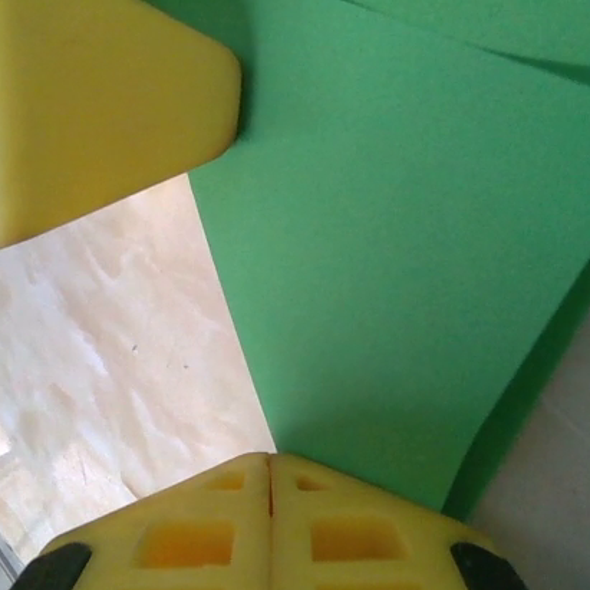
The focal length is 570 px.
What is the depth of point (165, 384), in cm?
11.8
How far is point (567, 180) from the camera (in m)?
0.060
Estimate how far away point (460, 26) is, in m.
0.064
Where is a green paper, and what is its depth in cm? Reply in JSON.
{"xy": [418, 188], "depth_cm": 7.1}
